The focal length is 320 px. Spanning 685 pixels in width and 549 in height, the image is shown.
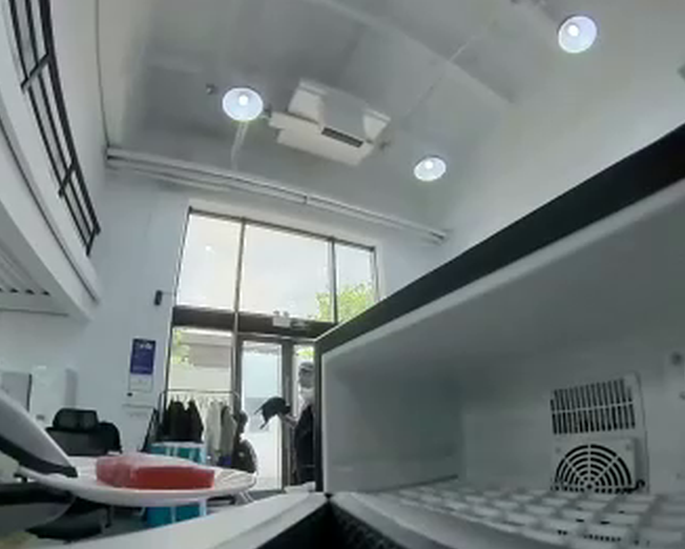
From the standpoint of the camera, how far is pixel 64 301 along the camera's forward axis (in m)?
2.799

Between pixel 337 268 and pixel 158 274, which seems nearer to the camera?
pixel 158 274

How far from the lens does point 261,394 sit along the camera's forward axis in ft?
13.013

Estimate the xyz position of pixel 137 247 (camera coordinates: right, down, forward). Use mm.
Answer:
(-2715, -454, 3858)

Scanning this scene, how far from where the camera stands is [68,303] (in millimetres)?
2845

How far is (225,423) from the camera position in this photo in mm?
3271

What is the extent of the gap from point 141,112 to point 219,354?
379.8cm

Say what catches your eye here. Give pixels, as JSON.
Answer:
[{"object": "plate", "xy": [106, 493]}]

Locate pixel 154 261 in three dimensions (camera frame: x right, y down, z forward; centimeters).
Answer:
(-247.8, -24.1, 388.8)

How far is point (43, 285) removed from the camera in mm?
2451

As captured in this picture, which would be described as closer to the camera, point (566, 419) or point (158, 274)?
point (566, 419)

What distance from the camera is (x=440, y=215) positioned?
231.64 inches

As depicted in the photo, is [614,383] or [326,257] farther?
[326,257]

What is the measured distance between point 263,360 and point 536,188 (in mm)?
4557

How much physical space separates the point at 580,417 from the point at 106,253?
4775 mm

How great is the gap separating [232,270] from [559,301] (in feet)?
15.071

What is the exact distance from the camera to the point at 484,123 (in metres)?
4.871

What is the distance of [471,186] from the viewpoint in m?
5.272
